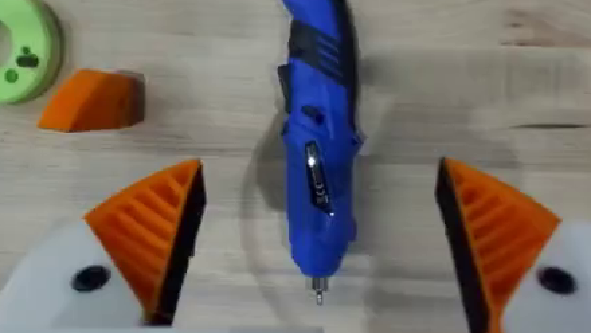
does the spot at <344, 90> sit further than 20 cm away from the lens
yep
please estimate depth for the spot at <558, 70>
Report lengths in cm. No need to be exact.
The distance from the camera to the spot at <558, 70> is 36 cm.
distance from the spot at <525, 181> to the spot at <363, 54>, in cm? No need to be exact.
The actual distance between the spot at <525, 181> and the spot at <363, 54> is close to 16 cm.
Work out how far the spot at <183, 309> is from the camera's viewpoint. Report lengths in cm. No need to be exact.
In this image, the depth of the spot at <183, 309> is roughly 40 cm.
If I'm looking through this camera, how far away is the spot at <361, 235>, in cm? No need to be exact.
The distance from the camera to the spot at <361, 235> is 38 cm.
